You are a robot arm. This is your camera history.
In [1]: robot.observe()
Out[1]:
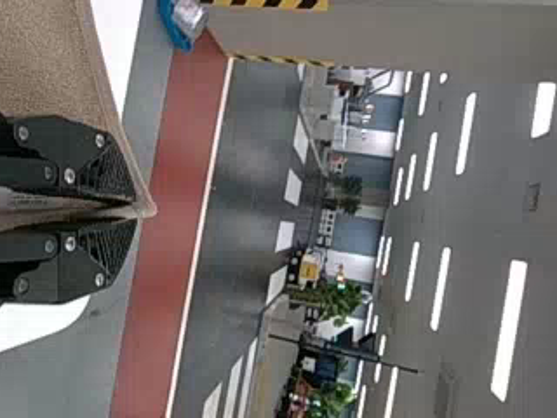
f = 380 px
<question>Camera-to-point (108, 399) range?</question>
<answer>Somewhere near 2.01 metres.</answer>
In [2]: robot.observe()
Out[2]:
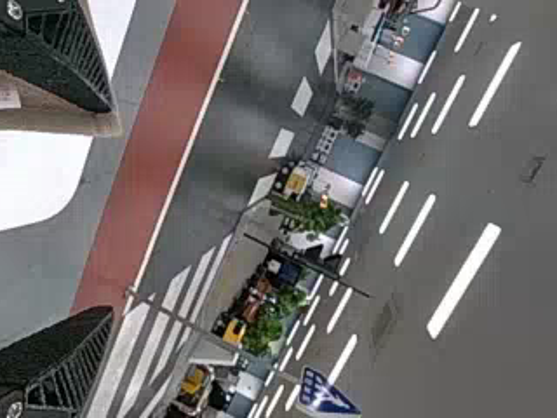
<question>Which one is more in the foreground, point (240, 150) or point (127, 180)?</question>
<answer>Point (127, 180).</answer>
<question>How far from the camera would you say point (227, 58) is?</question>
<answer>Roughly 2.90 metres from the viewpoint.</answer>
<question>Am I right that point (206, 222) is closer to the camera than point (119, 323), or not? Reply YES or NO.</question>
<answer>NO.</answer>
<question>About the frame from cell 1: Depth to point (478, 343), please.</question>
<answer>It's 4.17 metres away.</answer>
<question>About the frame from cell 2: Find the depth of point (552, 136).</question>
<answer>Point (552, 136) sits about 3.42 metres away.</answer>
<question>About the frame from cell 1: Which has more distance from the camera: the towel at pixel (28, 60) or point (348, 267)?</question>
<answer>That would be point (348, 267).</answer>
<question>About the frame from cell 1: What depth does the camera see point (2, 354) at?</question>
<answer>1.26 metres from the camera.</answer>
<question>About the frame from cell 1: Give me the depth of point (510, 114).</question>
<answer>Its depth is about 4.38 metres.</answer>
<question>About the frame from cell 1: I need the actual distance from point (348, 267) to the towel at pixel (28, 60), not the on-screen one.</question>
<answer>About 15.35 metres.</answer>
